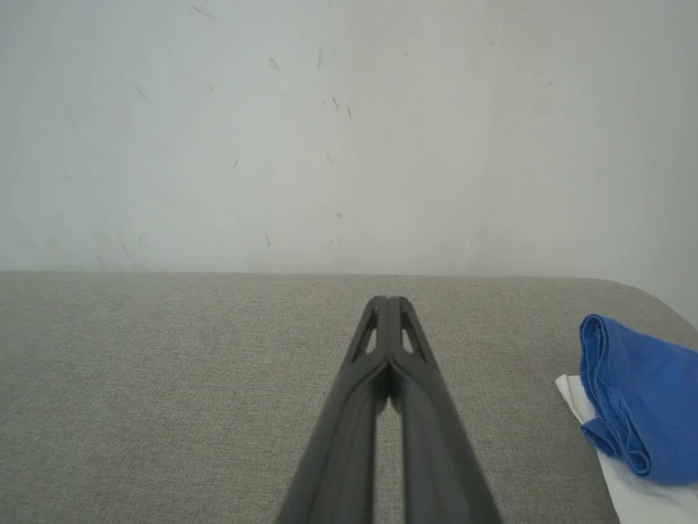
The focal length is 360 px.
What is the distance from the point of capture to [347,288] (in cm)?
43.6

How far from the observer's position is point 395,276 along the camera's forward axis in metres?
0.463

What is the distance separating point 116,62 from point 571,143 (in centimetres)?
64.9

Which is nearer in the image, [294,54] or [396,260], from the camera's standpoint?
[294,54]

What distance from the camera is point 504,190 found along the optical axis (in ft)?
1.701

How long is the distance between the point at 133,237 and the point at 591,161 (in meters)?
0.750

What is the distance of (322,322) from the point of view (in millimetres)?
370

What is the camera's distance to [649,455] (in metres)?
0.171

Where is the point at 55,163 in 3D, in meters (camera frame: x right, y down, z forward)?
(-0.471, -0.159, 0.616)

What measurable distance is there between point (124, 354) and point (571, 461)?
367mm

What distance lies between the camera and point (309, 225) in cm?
59.6

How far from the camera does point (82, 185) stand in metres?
0.627

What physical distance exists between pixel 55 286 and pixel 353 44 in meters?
0.491

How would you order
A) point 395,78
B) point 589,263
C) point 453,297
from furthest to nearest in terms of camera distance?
point 589,263
point 395,78
point 453,297

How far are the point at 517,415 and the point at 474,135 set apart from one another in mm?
382

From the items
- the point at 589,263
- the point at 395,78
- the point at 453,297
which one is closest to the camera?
the point at 453,297

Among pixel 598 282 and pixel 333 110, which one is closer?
pixel 598 282

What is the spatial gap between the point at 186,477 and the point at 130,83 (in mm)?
535

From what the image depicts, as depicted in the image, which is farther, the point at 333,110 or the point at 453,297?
the point at 333,110

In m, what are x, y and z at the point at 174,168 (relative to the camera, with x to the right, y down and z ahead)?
(-0.269, -0.145, 0.586)

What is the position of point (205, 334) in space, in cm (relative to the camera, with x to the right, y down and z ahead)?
(-13.7, 7.0, 36.1)

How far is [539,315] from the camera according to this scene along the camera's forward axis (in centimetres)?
36.3

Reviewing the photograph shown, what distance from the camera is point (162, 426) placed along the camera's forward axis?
0.264 metres
